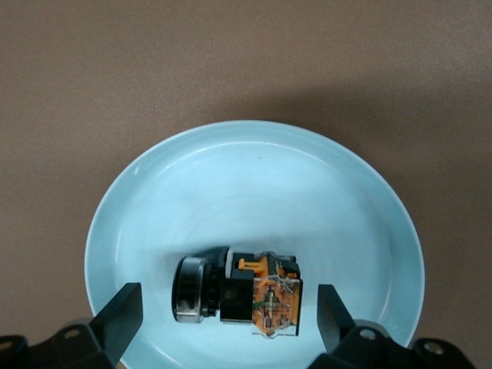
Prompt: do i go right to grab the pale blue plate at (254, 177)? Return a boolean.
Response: true

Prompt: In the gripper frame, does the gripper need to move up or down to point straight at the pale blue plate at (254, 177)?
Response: For pointing at the pale blue plate at (254, 177), the required vertical shift in the gripper frame is up.

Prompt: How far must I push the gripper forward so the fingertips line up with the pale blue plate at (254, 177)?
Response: The approach-axis offset between the TCP and the pale blue plate at (254, 177) is 0.7cm.

